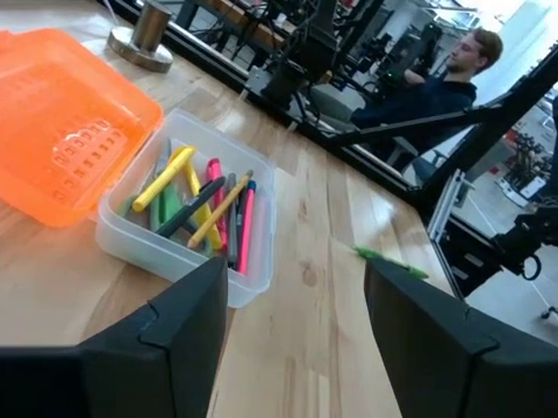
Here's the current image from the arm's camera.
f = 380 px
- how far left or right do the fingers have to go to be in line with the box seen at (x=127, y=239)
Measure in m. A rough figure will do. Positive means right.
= -0.10
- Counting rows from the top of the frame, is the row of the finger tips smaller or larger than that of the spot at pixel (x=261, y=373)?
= smaller
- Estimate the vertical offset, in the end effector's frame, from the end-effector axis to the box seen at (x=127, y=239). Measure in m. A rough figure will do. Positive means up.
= -0.04
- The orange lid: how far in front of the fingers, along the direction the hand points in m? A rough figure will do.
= 0.22
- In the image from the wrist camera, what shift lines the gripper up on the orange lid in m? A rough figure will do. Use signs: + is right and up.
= [-0.22, 0.03]
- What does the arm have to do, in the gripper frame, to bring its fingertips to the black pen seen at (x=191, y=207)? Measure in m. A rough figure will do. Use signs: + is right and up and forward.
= [-0.08, -0.05, 0.21]
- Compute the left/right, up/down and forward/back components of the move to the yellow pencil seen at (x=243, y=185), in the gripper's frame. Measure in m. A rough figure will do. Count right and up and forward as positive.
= [-0.04, -0.05, 0.29]
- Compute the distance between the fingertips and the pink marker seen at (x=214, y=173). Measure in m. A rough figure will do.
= 0.30
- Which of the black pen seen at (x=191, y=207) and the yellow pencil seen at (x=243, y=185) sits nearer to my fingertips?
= black pen
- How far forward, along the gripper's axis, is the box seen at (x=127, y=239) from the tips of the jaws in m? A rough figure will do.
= 0.13
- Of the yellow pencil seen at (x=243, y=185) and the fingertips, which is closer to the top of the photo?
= the yellow pencil seen at (x=243, y=185)
